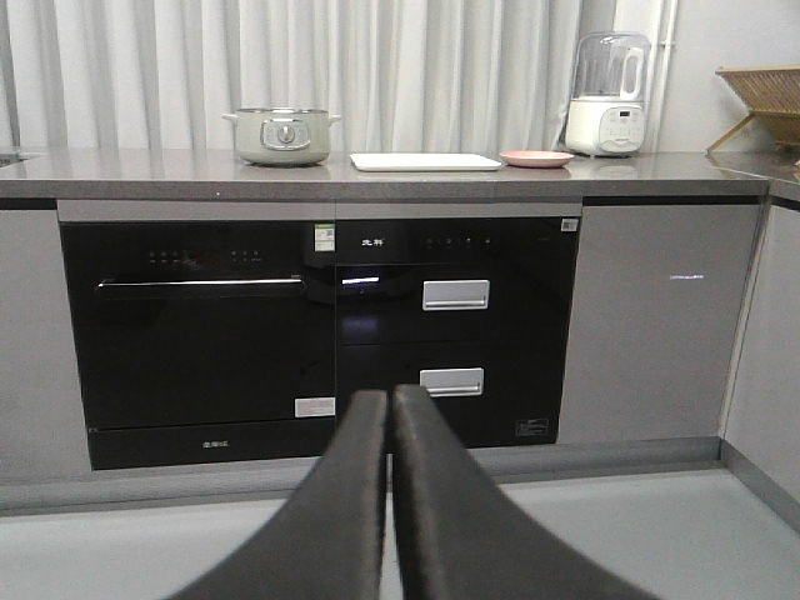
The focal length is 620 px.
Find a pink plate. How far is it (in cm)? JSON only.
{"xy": [538, 159], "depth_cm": 160.8}
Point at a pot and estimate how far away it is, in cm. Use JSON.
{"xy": [273, 136], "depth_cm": 151.1}
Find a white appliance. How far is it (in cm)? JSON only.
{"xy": [606, 105], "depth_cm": 183.4}
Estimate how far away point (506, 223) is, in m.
1.47
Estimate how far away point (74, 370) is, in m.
1.43
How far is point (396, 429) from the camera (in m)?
0.10
